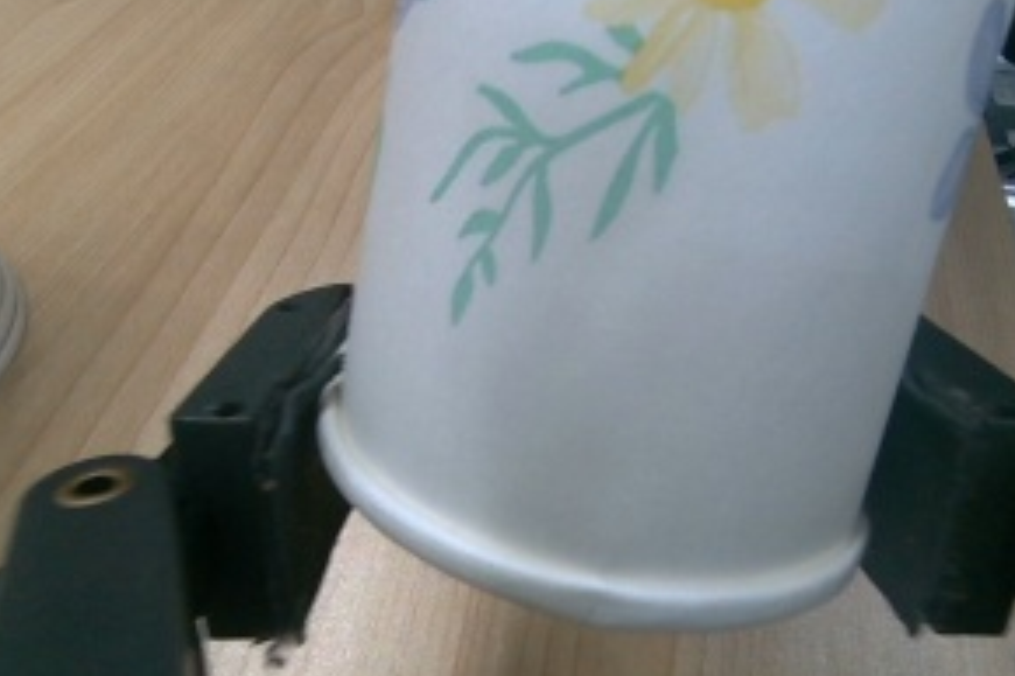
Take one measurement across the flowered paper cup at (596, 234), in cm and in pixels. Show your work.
Physical size ≈ 5.2 cm
Endpoints: (373, 192), (923, 297)
Apparent size = √((923 − 373)² + (297 − 192)²) = 560 px
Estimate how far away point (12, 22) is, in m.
0.268
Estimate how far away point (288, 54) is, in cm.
26.2
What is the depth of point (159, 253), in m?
0.202
